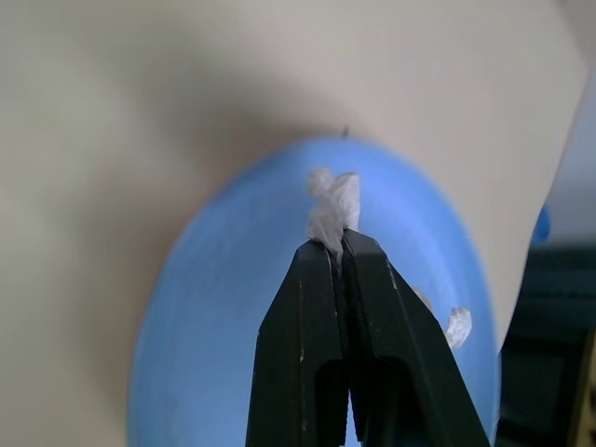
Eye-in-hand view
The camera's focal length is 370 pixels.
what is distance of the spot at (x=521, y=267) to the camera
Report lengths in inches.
12 inches.
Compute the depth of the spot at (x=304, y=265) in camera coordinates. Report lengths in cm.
The spot at (x=304, y=265) sits about 8 centimetres away.
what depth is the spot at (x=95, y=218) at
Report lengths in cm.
14 centimetres from the camera.
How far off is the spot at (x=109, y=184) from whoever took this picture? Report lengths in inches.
Close to 6 inches.
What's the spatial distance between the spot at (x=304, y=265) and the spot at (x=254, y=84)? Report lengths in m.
Straight line: 0.13 metres.
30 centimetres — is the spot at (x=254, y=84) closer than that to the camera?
yes
